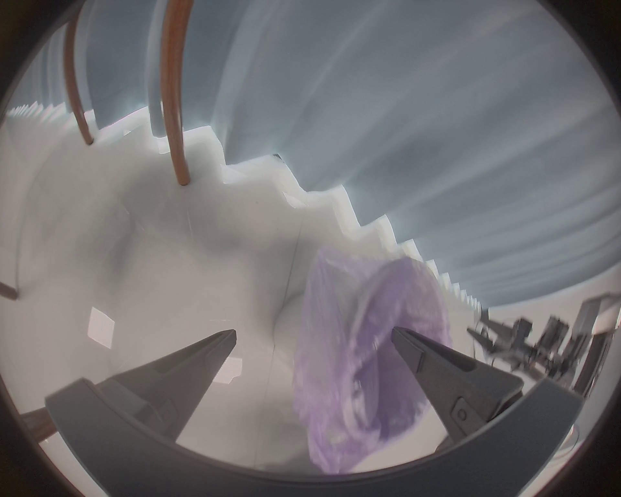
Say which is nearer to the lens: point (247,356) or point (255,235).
point (247,356)
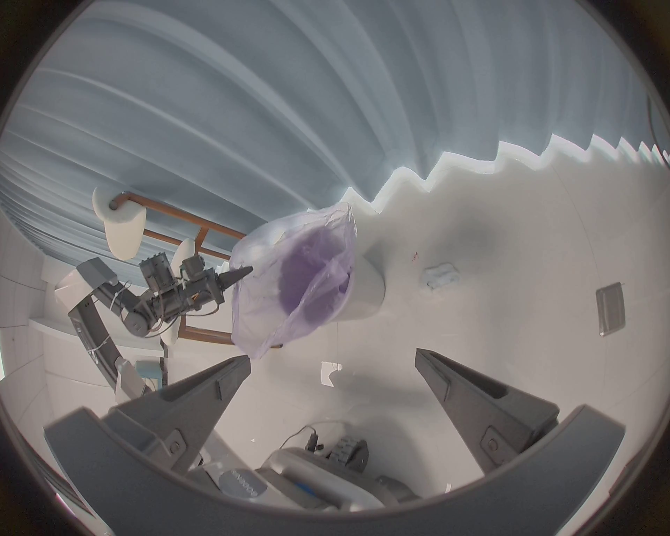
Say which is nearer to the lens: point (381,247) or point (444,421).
point (444,421)
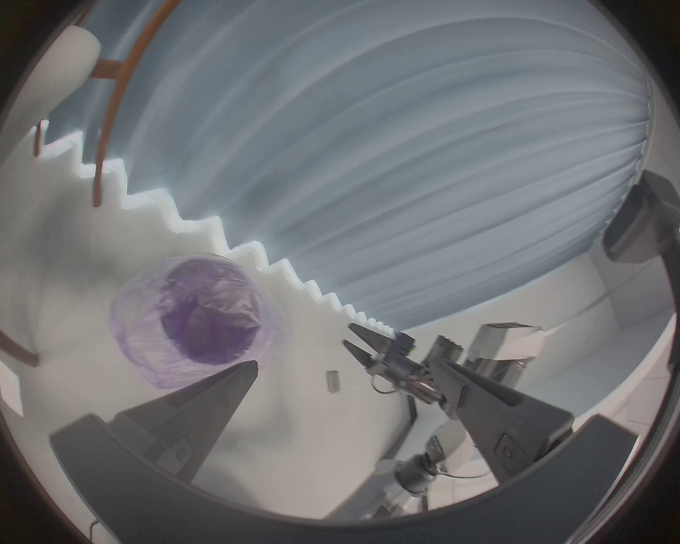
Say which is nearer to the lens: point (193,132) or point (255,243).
point (193,132)
